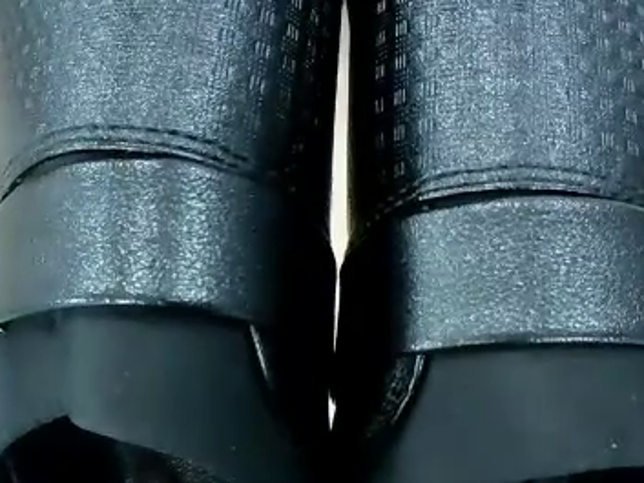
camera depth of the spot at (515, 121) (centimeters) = 9.7
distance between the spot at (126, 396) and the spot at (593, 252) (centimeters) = 7.0
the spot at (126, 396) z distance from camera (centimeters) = 9.0
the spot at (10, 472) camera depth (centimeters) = 10.4
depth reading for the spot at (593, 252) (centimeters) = 9.0
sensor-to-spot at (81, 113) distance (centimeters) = 10.1
